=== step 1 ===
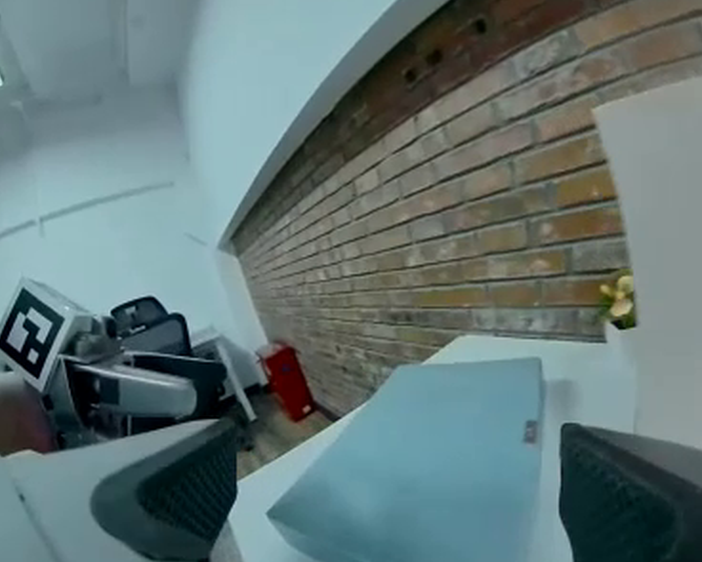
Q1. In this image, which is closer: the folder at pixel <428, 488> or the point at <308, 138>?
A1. the folder at pixel <428, 488>

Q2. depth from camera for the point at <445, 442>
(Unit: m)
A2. 0.266 meters

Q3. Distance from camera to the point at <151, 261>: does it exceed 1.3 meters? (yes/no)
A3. yes

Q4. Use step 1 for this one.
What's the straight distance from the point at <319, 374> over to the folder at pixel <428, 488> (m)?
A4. 1.562 meters

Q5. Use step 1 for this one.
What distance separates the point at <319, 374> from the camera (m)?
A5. 1.708 meters

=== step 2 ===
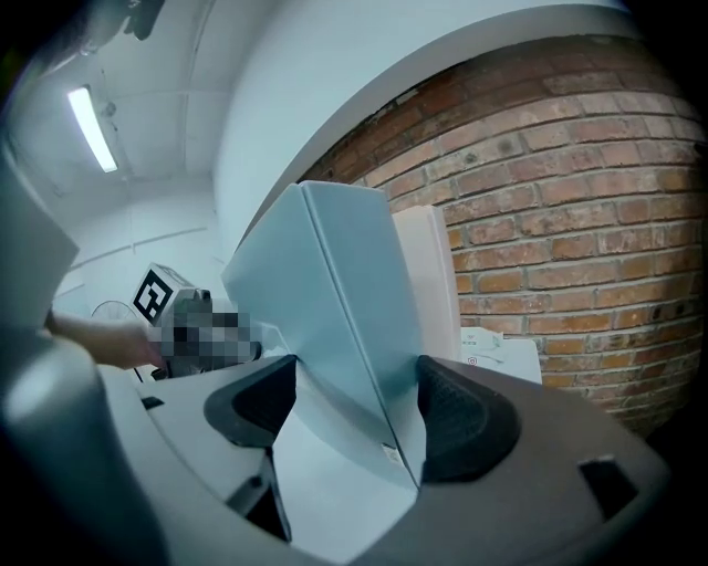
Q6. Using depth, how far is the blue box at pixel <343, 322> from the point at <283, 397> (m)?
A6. 0.056 meters

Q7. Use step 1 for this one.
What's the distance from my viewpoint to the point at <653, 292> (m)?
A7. 0.113 meters

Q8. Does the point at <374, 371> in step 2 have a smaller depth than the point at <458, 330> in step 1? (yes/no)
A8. yes

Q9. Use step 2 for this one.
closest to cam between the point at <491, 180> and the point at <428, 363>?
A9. the point at <428, 363>

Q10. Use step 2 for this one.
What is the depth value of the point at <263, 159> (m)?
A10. 0.639 meters

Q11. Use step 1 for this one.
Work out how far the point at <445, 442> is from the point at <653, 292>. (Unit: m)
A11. 0.238 meters

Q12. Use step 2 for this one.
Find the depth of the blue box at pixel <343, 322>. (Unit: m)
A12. 0.058 meters

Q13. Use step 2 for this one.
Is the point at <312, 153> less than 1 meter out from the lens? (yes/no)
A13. yes

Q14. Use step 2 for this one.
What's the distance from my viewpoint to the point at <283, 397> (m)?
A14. 0.071 meters

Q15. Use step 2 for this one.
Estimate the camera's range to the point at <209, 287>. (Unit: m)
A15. 2.141 meters

